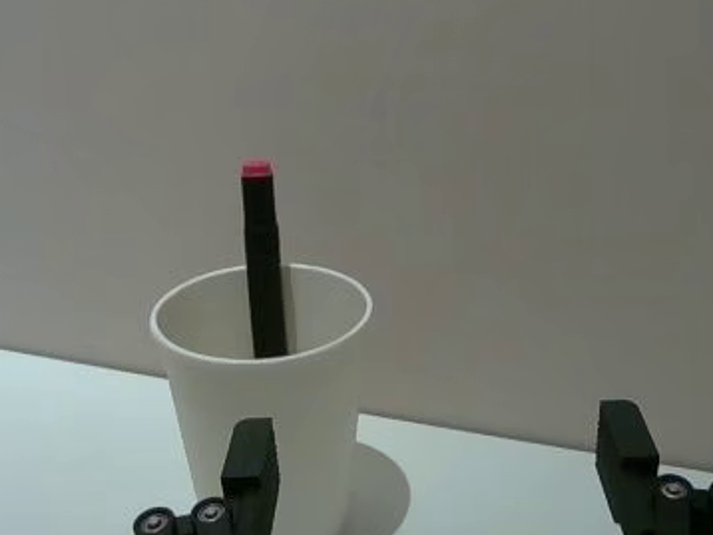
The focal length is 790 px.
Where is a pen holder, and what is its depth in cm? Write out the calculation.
Pixel: (200, 323)
Opposite edges: (175, 405), (355, 427)
Span in the image = sqrt((355 - 175)^2 + (427 - 405)^2) = 181 px
Real span: about 7.3 cm
Distance from the camera = focal length * real span / span in the image = 790 * 7.3 / 181 = 31.9 cm
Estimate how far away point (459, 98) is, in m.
0.368
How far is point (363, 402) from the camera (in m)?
0.447
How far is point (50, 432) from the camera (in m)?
0.424
